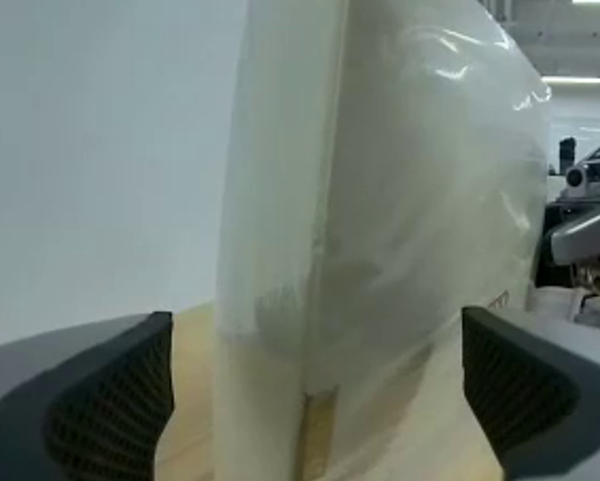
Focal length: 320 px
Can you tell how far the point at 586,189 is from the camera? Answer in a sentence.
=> The point at 586,189 is at a depth of 23.5 cm.
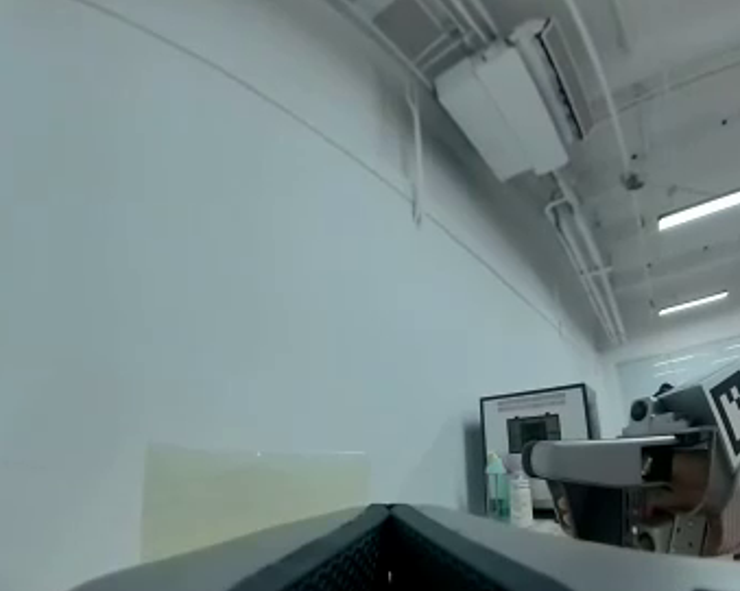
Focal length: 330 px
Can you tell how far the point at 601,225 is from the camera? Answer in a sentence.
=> The point at 601,225 is at a depth of 399.4 cm.
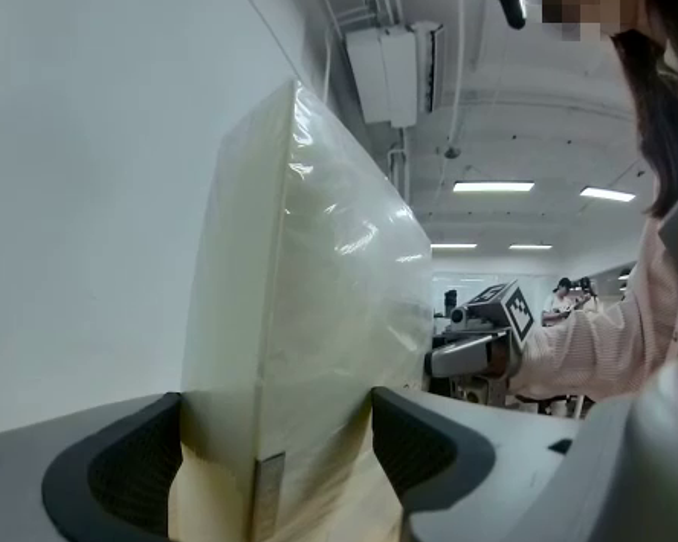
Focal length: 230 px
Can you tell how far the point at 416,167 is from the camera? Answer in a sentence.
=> The point at 416,167 is at a depth of 424.9 cm.
